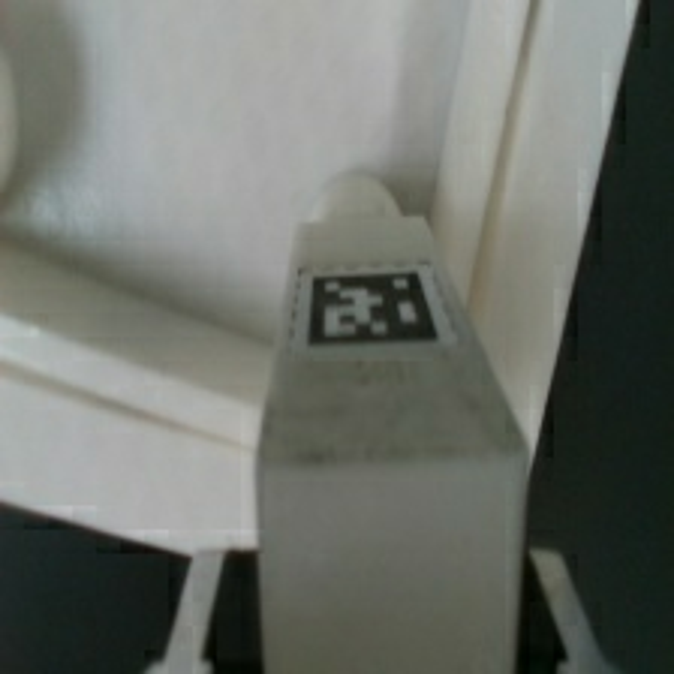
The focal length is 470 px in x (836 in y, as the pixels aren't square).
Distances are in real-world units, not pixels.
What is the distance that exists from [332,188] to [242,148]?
0.026m

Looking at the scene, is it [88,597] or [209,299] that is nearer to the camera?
[209,299]

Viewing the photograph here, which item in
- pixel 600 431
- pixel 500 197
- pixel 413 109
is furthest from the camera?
pixel 600 431

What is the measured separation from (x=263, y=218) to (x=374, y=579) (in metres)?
0.088

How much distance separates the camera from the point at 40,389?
0.121m

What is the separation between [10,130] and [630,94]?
0.562 feet

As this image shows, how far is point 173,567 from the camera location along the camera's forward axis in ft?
0.532

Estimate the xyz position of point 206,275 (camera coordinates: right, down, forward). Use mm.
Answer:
(-40, -9, 142)

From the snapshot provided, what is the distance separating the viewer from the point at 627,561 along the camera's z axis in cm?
16.3

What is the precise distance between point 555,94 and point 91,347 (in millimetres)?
116

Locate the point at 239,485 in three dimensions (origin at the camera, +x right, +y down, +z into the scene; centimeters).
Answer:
(-2.7, 2.3, 12.5)

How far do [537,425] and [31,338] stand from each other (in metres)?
0.128

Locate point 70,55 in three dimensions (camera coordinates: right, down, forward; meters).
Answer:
(-0.074, -0.043, 0.130)

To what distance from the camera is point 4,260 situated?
0.134 m

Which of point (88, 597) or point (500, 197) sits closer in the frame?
point (500, 197)

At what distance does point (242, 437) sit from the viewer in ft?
0.405

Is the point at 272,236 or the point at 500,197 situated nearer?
the point at 500,197

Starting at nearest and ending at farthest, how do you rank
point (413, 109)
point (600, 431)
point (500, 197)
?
1. point (500, 197)
2. point (413, 109)
3. point (600, 431)

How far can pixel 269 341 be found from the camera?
14.6 centimetres

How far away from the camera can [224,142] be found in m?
0.135

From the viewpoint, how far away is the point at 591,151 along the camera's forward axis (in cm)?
10.9

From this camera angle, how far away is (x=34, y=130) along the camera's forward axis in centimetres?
13.4
